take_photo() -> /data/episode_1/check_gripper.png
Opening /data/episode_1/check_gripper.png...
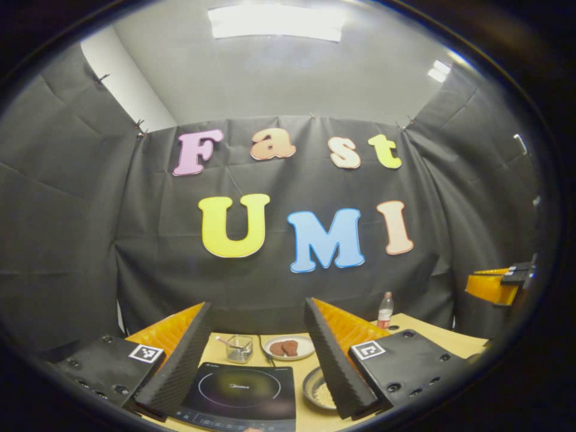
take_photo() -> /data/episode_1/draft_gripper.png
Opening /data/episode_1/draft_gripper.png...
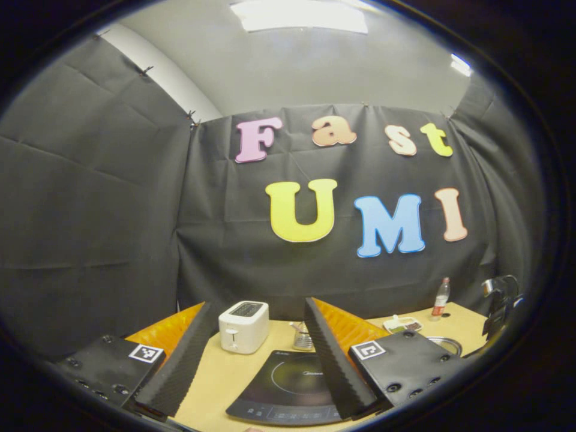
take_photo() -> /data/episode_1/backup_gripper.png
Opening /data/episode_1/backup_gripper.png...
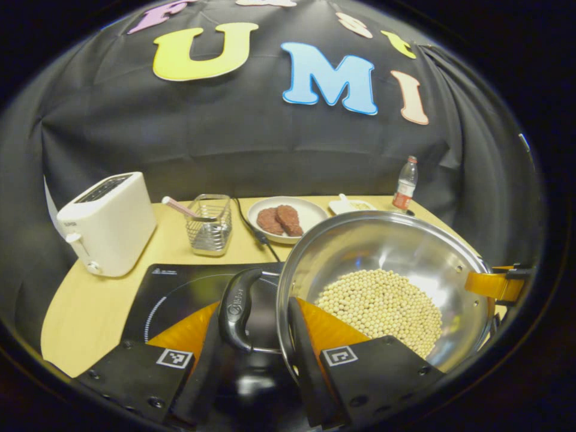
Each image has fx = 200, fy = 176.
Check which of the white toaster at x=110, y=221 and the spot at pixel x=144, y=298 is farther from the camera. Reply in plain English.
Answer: The white toaster at x=110, y=221.
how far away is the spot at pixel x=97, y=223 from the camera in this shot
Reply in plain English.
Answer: Estimated at 8.0 in.
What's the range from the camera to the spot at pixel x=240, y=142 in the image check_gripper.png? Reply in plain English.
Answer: 43.3 in or so.
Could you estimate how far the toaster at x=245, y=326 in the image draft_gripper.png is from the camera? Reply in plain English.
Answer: Estimated at 20.1 in.
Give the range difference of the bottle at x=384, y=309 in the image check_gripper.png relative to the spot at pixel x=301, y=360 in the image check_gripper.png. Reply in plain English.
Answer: My estimate is 6.3 in.
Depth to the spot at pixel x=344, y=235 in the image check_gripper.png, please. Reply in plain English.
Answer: Roughly 38.8 in from the viewpoint.
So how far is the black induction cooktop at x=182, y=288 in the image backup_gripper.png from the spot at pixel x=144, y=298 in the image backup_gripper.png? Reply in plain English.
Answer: Roughly 2.6 in in a straight line.
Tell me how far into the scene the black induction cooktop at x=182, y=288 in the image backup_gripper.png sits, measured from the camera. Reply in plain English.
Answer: Around 9.3 in.
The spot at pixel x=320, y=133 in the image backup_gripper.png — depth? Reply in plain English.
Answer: The depth is 23.9 in.
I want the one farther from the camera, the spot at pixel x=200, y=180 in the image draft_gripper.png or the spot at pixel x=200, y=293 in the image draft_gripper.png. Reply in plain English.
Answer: The spot at pixel x=200, y=180 in the image draft_gripper.png is farther.
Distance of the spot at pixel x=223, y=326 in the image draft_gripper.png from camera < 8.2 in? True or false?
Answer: false
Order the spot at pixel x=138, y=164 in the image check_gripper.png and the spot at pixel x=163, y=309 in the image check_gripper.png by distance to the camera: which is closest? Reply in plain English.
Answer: Pretty sure it's the spot at pixel x=163, y=309 in the image check_gripper.png.
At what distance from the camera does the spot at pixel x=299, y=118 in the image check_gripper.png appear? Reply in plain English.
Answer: Somewhere near 47.2 in.
